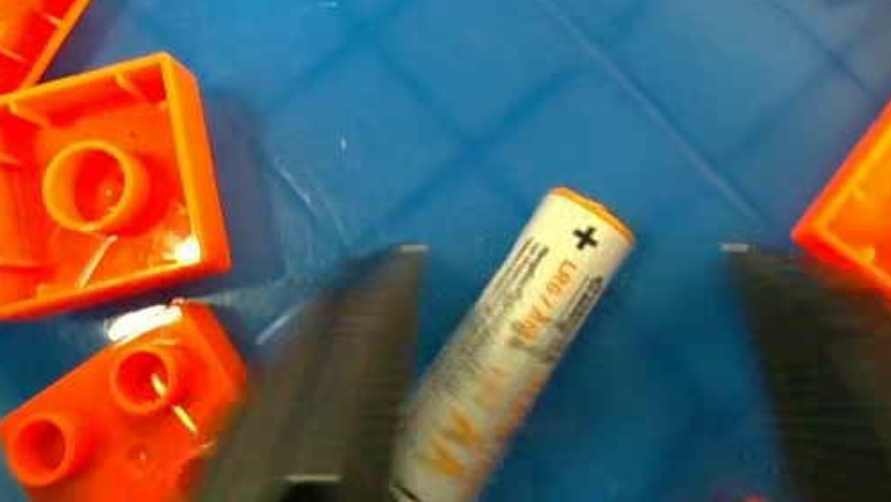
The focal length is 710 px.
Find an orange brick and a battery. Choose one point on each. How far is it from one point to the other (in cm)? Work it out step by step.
Orange brick: at (91, 184), depth ≈ 10.7 cm
Battery: at (504, 349), depth ≈ 10.1 cm
Offset in the image plane ≈ 6.7 cm
Depth offset = 10.7 - 10.1 = 0.6 cm
Straight-line distance = sqrt(offset in the image plane^2 + depth offset^2) = sqrt(6.7^2 + 0.6^2) = 6.7 cm
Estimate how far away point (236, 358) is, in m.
0.108
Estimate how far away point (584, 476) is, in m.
0.105
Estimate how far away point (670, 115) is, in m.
0.116
